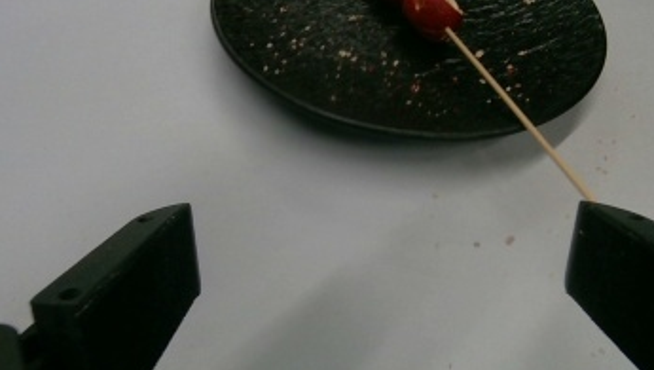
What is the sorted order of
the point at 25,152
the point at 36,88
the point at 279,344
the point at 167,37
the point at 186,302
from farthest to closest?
the point at 167,37 > the point at 36,88 > the point at 25,152 > the point at 279,344 > the point at 186,302

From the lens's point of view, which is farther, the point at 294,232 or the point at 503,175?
the point at 503,175

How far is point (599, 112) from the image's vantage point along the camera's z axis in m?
0.208

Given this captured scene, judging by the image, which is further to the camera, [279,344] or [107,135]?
[107,135]

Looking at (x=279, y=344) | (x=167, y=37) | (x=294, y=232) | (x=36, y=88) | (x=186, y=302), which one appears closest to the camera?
(x=186, y=302)

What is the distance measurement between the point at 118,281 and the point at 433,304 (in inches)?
4.42

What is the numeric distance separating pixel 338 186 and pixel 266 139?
0.042m

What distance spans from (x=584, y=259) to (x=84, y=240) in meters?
0.165

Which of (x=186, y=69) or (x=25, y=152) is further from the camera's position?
(x=186, y=69)

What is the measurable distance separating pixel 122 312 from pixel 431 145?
0.154 m

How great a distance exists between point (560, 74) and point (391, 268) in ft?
0.425

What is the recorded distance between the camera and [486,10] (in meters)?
0.241

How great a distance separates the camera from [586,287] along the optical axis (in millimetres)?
85

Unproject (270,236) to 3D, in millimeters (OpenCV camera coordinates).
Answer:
(-22, 20, 162)

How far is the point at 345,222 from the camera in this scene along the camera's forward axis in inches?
6.54

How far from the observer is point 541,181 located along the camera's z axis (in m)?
0.182

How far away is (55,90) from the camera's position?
8.11 inches

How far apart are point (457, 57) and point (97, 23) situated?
0.202 metres

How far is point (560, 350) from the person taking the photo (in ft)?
0.455

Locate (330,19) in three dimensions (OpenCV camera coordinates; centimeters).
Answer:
(0.2, -9.1, 22.8)

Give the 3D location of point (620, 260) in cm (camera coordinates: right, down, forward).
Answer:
(5.6, 1.4, 7.6)

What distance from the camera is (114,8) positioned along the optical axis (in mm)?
247

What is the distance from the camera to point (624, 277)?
0.246 ft
